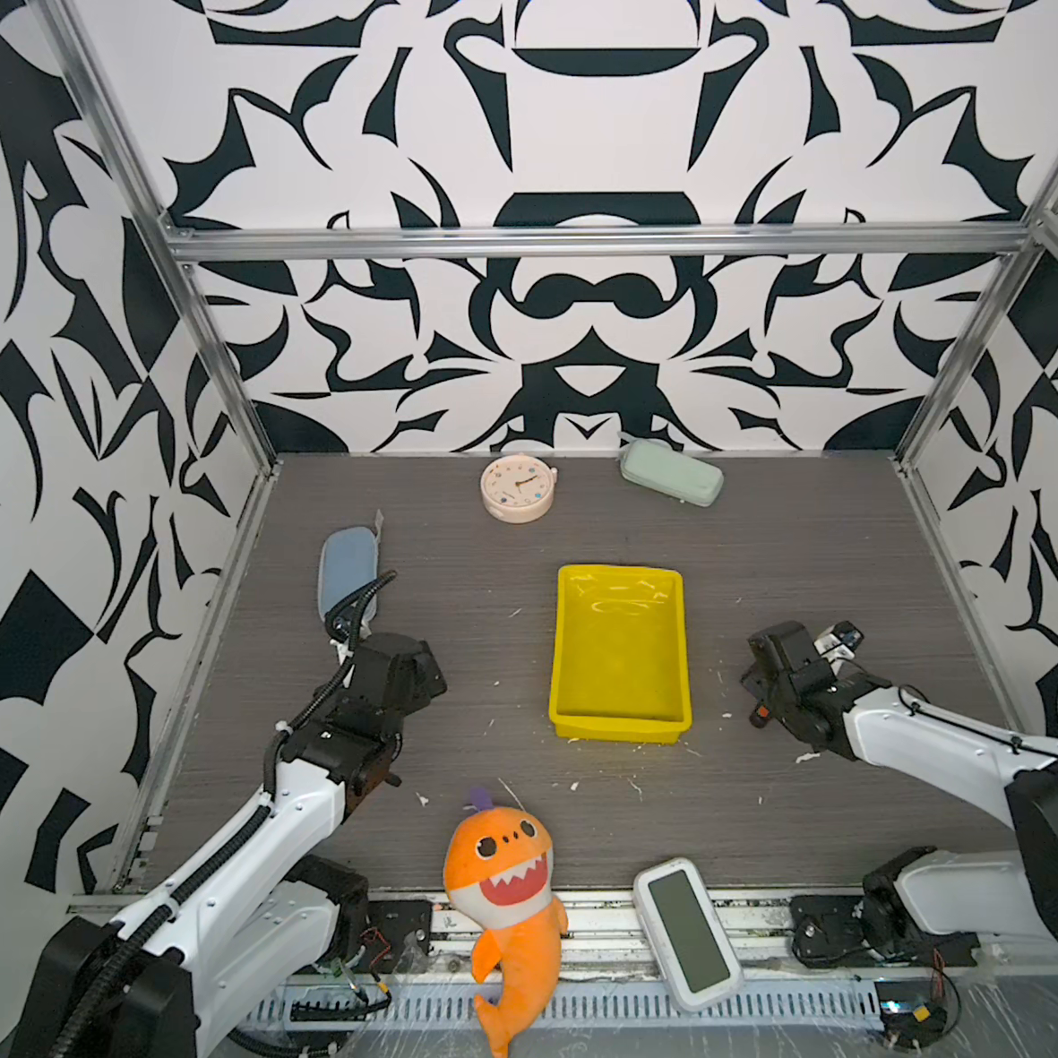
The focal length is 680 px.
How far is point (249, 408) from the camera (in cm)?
118.5
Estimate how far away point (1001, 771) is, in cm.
48.5
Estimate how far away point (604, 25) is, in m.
0.77
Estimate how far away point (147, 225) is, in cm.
92.2
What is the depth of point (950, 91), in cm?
82.8
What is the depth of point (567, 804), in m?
0.86
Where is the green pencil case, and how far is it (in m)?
(695, 480), 1.167 m
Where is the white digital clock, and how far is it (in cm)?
(698, 960), 69.9 cm
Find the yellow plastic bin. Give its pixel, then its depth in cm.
(621, 672), 97.4 cm
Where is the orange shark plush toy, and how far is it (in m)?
(498, 866), 0.719 m
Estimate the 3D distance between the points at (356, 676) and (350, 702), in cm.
2.7
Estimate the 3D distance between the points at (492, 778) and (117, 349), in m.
0.74
